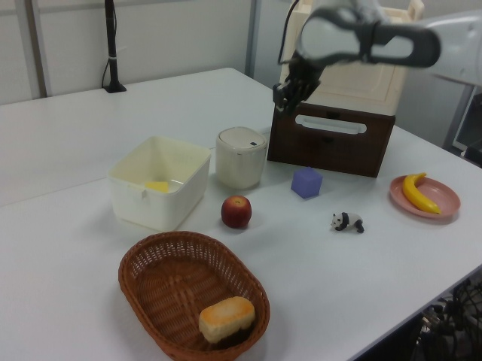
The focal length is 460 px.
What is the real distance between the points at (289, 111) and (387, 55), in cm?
41.4
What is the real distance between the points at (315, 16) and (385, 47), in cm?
15.1
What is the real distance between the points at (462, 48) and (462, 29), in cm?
2.6
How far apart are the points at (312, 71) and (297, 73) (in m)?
0.033
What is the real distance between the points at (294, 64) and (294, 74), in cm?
2.2
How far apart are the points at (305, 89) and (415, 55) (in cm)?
37.9
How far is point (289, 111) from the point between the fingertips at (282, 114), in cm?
1.8
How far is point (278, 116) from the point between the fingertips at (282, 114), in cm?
2.8
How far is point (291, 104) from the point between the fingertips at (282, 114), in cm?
3.3
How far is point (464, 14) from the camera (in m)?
0.661
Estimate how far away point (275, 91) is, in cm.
101.0
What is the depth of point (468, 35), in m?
0.641
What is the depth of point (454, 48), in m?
0.654
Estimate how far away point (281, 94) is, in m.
1.000
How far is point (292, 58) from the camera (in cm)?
98.4
